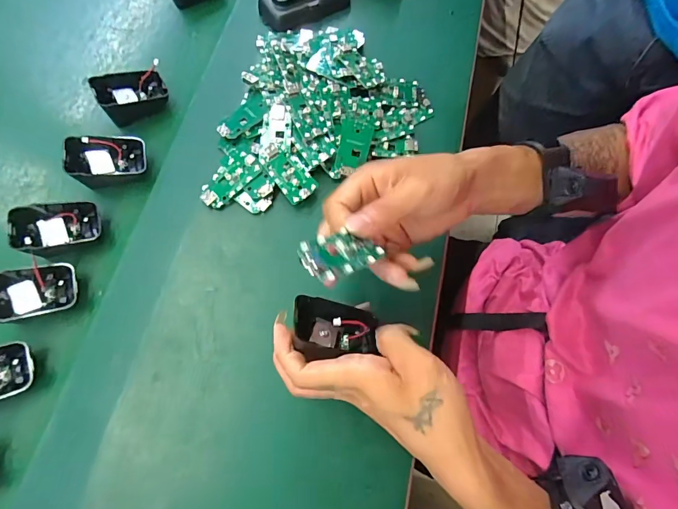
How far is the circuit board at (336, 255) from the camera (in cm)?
24.8
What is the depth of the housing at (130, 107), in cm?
40.8
